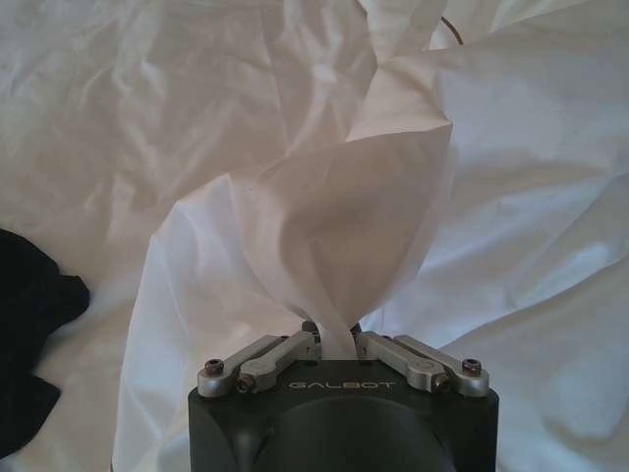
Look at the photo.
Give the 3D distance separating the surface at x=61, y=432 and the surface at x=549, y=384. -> 0.402 m
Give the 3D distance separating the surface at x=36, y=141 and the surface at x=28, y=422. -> 0.395 m
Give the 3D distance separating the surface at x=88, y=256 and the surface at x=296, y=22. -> 0.525 m
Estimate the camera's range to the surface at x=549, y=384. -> 0.260 m
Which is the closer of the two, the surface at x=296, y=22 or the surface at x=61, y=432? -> the surface at x=61, y=432
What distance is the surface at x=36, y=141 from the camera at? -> 0.549 m
